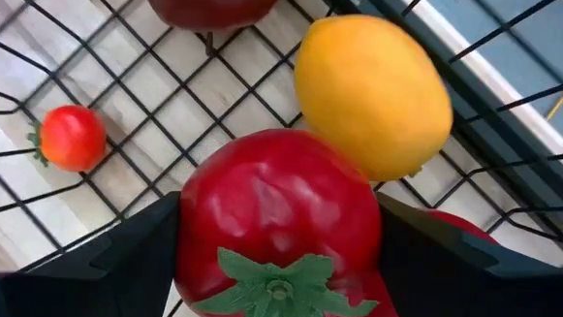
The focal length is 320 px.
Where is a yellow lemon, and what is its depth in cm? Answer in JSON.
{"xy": [375, 89], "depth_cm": 11.9}
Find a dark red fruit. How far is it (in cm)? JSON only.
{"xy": [209, 0], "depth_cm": 12.6}
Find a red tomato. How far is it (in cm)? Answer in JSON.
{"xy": [276, 224], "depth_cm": 7.9}
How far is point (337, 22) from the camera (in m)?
0.131
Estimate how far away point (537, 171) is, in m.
0.149
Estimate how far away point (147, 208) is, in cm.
9.0
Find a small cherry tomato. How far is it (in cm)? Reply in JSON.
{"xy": [71, 137], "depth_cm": 14.8}
